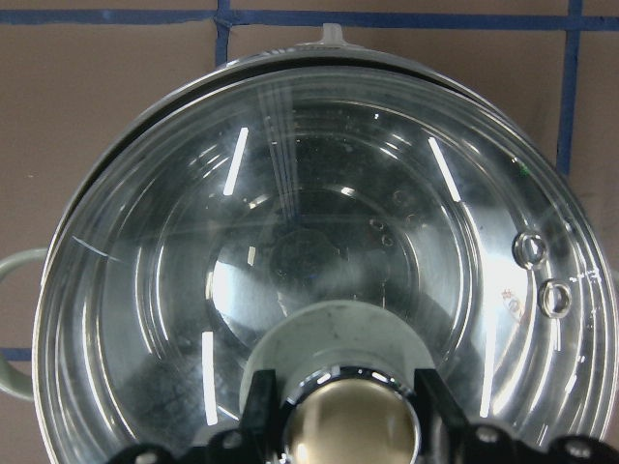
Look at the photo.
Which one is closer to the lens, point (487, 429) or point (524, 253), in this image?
point (487, 429)

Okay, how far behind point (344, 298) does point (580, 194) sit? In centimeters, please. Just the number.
7

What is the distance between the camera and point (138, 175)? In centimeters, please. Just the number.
18

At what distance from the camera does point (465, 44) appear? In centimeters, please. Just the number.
30

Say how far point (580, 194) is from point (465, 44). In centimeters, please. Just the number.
13

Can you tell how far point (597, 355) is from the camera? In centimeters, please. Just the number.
19

